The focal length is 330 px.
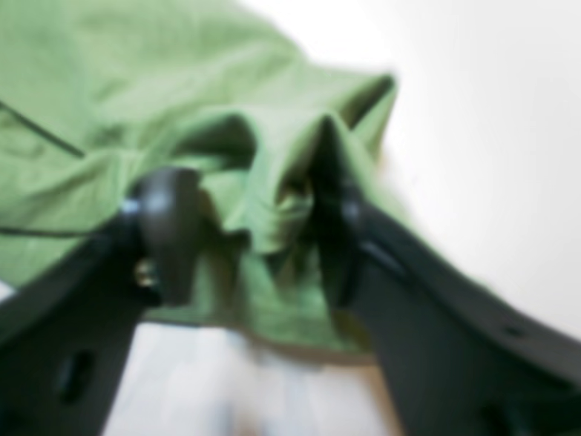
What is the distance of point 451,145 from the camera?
214mm

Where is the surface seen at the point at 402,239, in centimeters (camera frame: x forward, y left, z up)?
(8.4, -2.7, -0.5)

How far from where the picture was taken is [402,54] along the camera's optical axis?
0.214 m

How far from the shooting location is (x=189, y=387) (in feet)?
0.608

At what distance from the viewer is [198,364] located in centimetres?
18.6

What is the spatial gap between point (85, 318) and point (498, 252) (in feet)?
0.726

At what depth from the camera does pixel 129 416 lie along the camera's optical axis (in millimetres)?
180

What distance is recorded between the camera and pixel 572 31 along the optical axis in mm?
230

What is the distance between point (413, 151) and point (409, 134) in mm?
11

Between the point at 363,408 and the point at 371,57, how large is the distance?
0.210 metres

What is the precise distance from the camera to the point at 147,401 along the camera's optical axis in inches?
7.17

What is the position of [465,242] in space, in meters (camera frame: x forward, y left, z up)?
(0.209, -0.103, -0.015)

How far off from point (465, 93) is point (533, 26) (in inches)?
2.59

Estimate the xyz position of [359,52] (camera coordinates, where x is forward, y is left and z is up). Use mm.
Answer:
(210, -42, 102)

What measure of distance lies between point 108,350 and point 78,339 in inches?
0.55

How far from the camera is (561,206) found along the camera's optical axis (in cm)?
21.9

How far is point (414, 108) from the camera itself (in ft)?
0.697

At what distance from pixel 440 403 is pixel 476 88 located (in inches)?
8.28
